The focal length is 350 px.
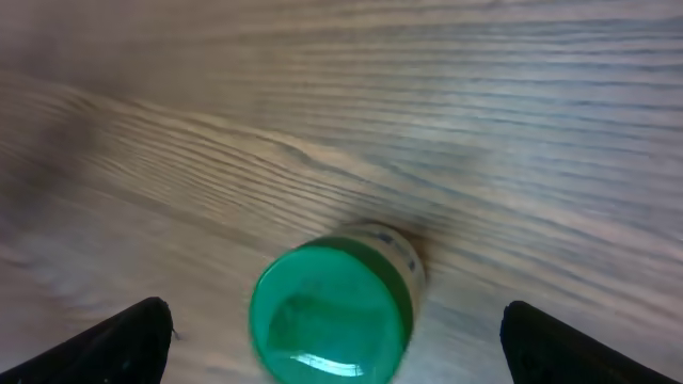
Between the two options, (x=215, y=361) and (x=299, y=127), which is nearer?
(x=299, y=127)

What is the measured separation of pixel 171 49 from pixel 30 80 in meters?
0.160

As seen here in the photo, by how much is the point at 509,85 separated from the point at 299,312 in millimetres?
159

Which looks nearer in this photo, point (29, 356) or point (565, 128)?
point (565, 128)

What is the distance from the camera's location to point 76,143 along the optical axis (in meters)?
0.293

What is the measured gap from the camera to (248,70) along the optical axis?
0.238 metres

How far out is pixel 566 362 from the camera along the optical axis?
0.227ft

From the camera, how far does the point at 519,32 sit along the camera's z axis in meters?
0.185

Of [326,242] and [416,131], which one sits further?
[416,131]

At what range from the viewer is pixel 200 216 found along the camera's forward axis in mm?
253

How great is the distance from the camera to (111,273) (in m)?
0.283

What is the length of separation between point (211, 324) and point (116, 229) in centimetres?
11.4

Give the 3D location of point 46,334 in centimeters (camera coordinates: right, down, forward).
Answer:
(-26.4, 13.0, 31.0)

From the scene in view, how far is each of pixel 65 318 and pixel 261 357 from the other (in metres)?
0.268

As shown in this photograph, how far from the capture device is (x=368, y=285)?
0.129 m

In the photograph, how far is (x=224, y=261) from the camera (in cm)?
24.7

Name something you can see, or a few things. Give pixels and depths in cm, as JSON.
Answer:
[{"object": "jar", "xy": [332, 318], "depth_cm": 13.2}]

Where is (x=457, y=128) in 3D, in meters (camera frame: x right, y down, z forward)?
(0.067, -0.035, 0.196)
